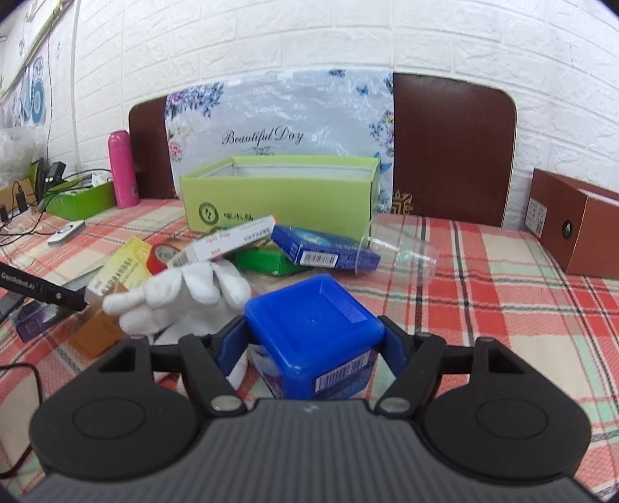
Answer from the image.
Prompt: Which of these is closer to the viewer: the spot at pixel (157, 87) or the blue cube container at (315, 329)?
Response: the blue cube container at (315, 329)

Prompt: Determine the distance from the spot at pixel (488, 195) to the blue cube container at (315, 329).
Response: 44 cm

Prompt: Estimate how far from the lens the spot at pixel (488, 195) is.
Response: 41 cm

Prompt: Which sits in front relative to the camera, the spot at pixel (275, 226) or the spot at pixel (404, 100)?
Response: the spot at pixel (275, 226)

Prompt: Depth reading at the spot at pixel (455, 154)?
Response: 41 cm

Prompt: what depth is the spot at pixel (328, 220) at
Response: 35 cm

